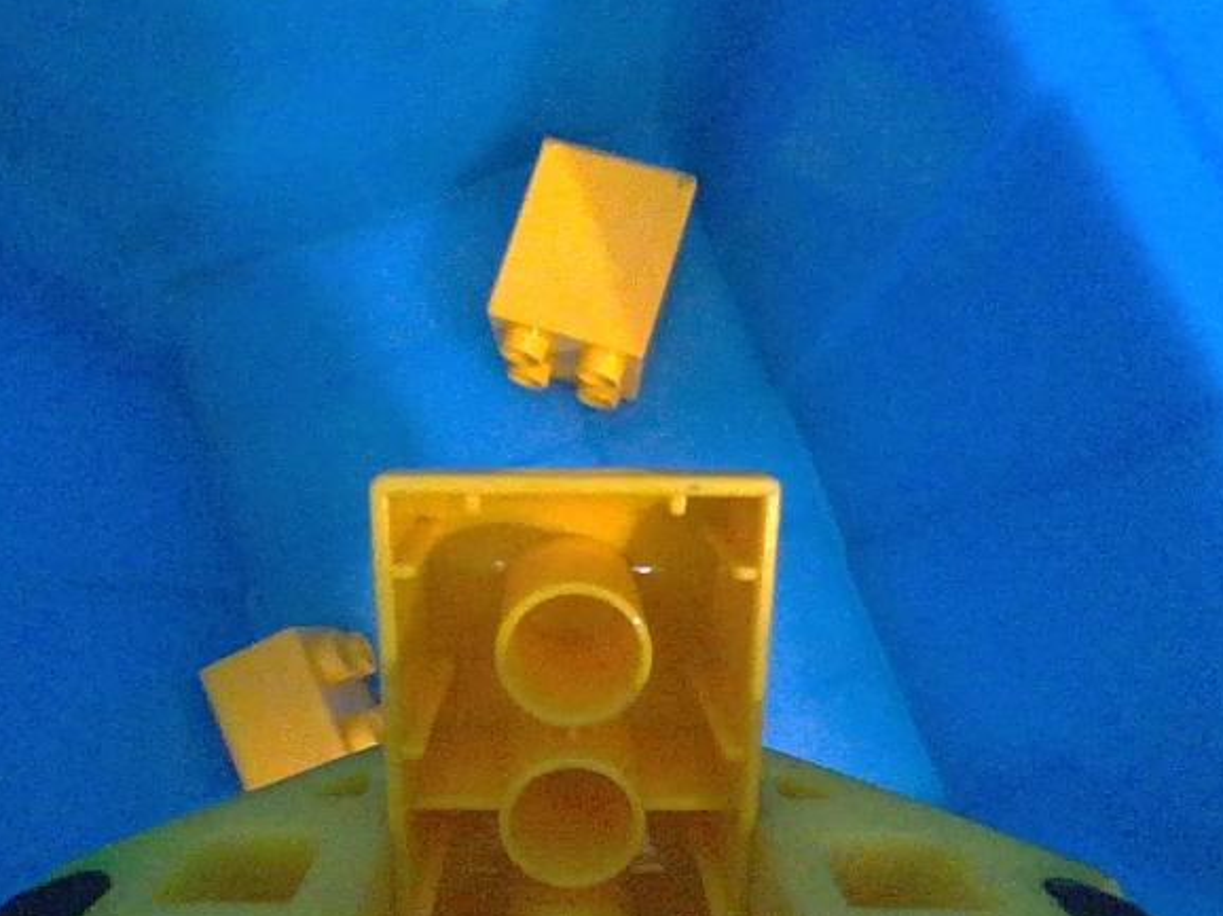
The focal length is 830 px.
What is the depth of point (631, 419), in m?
0.18
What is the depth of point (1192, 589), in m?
0.08
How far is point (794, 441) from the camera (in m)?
0.18
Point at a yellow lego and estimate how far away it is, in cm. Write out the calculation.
Location: (585, 276)
Opposite edges: (555, 378), (617, 158)
Apparent span = √((617 − 555)² + (378 − 158)²) = 229 px
Physical span ≈ 4.6 cm
Distance = focal length × physical span / apparent span = 830 × 4.6 / 229 = 16.7 cm
